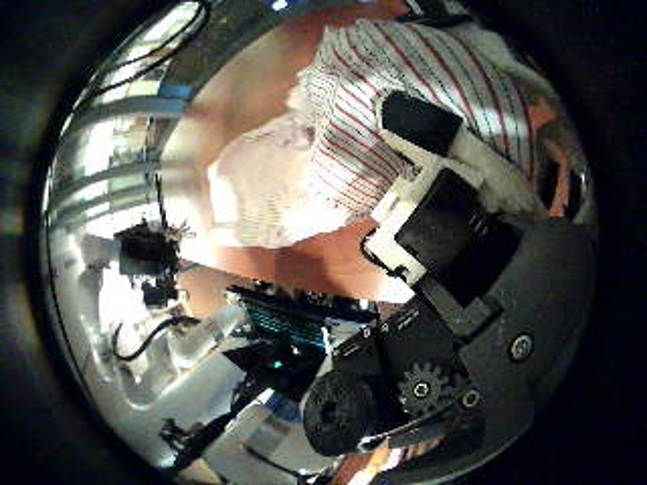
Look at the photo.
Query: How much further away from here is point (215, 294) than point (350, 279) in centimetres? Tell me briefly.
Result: Roughly 208.2 centimetres farther from the camera.
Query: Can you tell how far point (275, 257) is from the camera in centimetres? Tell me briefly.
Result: Around 29.5 centimetres.
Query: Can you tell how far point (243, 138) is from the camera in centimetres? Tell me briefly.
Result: Close to 21.3 centimetres.
